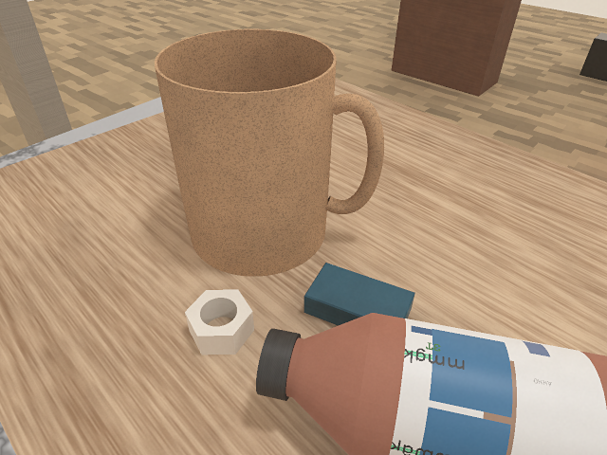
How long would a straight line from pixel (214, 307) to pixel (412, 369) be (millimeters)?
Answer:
127 mm
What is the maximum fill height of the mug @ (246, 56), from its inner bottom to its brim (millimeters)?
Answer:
118 mm
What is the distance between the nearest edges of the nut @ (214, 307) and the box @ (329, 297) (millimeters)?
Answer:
31 mm
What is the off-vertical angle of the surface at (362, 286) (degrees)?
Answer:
90 deg
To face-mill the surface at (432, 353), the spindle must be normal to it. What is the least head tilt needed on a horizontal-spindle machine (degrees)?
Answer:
89 deg
